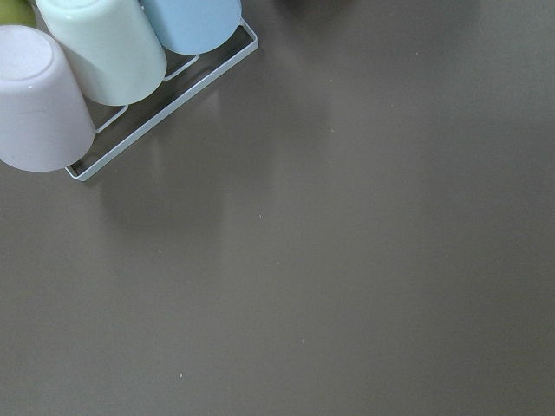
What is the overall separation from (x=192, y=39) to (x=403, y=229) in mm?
252

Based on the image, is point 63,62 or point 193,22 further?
point 193,22

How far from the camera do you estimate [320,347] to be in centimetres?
37.7

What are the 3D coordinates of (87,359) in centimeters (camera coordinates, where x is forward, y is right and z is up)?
(38.0, -18.0, -14.1)

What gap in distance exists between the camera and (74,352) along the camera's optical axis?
38.1 cm

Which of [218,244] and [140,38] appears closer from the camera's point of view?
[140,38]

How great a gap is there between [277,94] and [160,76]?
0.413ft

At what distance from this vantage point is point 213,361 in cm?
37.7

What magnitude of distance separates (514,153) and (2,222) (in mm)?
509

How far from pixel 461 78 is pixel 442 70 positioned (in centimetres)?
2.0

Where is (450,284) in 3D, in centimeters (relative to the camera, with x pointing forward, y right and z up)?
(38.1, 16.3, -7.0)

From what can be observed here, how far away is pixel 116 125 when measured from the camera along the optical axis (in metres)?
0.404

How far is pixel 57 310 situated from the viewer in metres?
0.386

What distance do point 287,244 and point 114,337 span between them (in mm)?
186

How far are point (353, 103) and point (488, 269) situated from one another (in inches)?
8.13

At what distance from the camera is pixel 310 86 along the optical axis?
16.03 inches

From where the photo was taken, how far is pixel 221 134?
403 millimetres

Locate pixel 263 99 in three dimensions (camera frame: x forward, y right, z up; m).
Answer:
(0.407, -0.015, 0.112)

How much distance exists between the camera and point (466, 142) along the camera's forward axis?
1.301ft

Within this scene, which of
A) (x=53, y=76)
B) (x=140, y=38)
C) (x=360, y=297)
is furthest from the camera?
(x=360, y=297)

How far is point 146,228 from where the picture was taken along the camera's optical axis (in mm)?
394

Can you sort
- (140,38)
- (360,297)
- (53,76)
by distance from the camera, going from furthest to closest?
1. (360,297)
2. (140,38)
3. (53,76)

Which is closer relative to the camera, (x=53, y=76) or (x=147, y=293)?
(x=53, y=76)
